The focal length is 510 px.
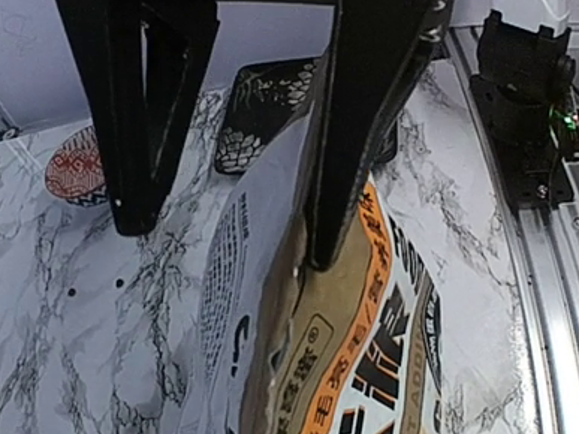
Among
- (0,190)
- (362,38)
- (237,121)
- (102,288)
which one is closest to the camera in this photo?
(362,38)

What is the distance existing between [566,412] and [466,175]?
0.247 m

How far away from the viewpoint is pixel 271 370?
0.103m

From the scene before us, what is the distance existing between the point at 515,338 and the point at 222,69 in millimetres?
511

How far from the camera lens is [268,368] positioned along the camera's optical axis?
0.337 feet

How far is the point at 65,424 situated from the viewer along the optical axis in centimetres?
40.7

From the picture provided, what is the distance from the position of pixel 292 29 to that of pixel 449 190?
0.302 meters

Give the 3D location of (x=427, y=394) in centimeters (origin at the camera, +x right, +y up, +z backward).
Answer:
(6.1, -7.6, -20.6)

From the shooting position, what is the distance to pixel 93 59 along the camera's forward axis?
0.339 feet

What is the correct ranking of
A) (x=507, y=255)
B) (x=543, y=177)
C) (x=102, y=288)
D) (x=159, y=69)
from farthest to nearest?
(x=102, y=288), (x=543, y=177), (x=507, y=255), (x=159, y=69)

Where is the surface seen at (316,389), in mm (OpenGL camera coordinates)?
(8, -48, -135)

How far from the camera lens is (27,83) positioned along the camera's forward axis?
72.0 centimetres

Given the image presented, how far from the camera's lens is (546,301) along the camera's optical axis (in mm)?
391

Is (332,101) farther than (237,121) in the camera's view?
No

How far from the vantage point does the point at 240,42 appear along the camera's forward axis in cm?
64.7

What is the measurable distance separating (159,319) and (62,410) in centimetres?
13.1

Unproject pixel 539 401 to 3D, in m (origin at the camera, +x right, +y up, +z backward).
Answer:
(0.197, -0.138, -0.342)

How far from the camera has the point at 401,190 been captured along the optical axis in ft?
1.615

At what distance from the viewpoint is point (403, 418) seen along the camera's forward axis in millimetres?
183

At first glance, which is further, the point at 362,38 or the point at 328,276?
the point at 328,276

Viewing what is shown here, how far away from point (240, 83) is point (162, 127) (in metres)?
0.516

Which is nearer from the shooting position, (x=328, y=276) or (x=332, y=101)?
(x=332, y=101)

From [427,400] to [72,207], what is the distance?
0.508 meters
